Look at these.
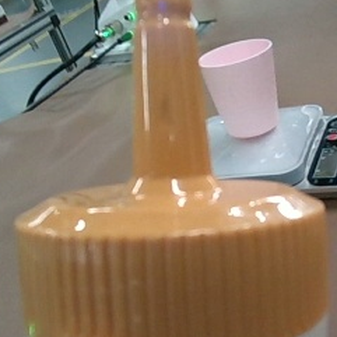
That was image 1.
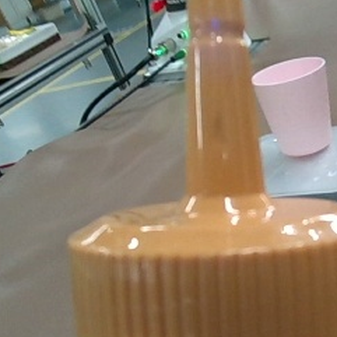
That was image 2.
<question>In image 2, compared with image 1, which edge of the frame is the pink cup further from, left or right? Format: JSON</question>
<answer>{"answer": "left"}</answer>
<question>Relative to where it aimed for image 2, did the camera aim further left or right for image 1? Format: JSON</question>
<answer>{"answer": "right"}</answer>
